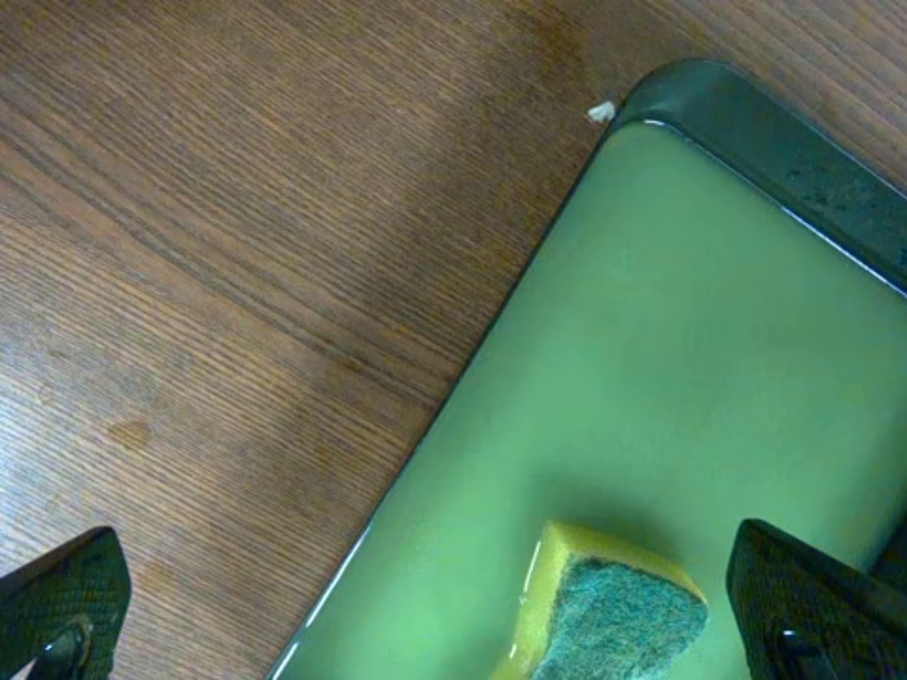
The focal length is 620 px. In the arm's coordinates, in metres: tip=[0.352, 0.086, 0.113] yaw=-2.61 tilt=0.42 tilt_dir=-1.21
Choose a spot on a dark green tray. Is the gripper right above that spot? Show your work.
Dark green tray: at (734, 323)
Spot straight below the gripper: (403, 423)
Gap right in the picture ≈ 0.120 m
Gap up in the picture ≈ 0.036 m
Picture right, in the arm's axes = (cos(yaw), sin(yaw)) = (cos(-2.61), sin(-2.61)) = (-0.862, -0.507)
Picture up, in the arm's axes = (-sin(yaw), cos(yaw)) = (0.507, -0.862)
Move = gap right * picture right + gap up * picture up = 0.120 * (-0.862, -0.507) + 0.036 * (0.507, -0.862) = (-0.085, -0.092) m
Goal = tip + move = (0.352, 0.086) + (-0.085, -0.092) = (0.267, -0.006) m
Distance to move = sqrt((-0.085)^2 + (-0.092)^2) = 0.125 m
Lined up (within 0.02 m)? 0.125 >= 0.02, so no
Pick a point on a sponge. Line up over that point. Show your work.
Sponge: at (611, 614)
Spot straight below the gripper: (403, 423)
Gap right in the picture ≈ 0.066 m
Gap up in the picture ≈ -0.059 m
Picture right, in the arm's axes = (cos(yaw), sin(yaw)) = (cos(-2.61), sin(-2.61)) = (-0.862, -0.507)
Picture up, in the arm's axes = (-sin(yaw), cos(yaw)) = (0.507, -0.862)
Move = gap right * picture right + gap up * picture up = 0.066 * (-0.862, -0.507) + (-0.059) * (0.507, -0.862) = (-0.087, 0.017) m
Goal = tip + move = (0.352, 0.086) + (-0.087, 0.017) = (0.265, 0.103) m
Distance to move = sqrt((-0.087)^2 + 0.017^2) = 0.089 m
Lined up before moving (within 0.02 m)? 0.089 >= 0.02, so no
